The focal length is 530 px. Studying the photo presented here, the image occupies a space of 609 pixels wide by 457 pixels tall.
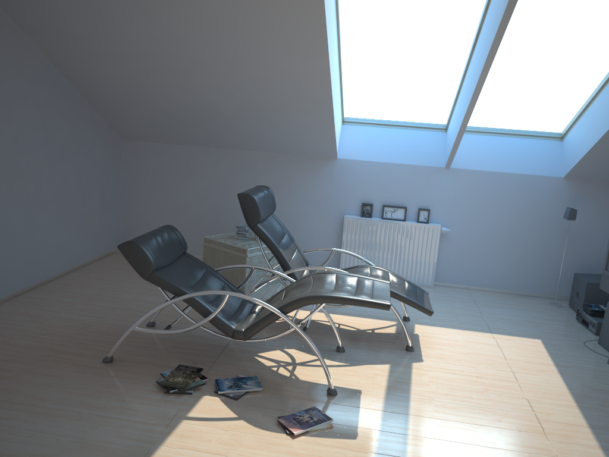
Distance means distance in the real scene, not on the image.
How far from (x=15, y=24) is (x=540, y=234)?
6.09 m

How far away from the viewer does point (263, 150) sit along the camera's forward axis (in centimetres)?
674

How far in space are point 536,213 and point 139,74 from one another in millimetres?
4824

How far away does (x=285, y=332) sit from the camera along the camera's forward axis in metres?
3.82

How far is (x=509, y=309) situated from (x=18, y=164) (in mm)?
5391

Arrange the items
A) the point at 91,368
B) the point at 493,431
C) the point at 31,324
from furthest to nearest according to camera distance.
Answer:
the point at 31,324, the point at 91,368, the point at 493,431

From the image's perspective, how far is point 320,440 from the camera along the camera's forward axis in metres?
3.21

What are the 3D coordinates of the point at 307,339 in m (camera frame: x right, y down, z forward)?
(0.02, 0.78, 3.73)

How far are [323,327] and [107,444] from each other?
95.4 inches

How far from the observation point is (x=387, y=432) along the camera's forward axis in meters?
3.36

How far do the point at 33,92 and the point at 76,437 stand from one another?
358 cm

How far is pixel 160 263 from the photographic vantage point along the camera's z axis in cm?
402

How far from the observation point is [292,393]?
3759 millimetres

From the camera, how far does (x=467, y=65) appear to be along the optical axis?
5365 mm

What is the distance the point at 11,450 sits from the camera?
2.90 metres

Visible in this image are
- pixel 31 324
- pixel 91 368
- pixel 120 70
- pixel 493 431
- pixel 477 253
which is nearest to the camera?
pixel 493 431

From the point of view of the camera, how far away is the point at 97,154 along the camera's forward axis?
255 inches

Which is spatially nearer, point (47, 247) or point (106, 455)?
point (106, 455)

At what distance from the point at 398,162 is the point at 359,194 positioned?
2.06 ft

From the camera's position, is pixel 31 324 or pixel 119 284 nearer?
pixel 31 324

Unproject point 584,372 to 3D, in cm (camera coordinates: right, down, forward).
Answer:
(238, 122, 448)

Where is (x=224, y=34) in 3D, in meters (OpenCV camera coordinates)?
(-0.69, -1.68, 4.56)

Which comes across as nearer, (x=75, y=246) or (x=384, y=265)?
(x=75, y=246)
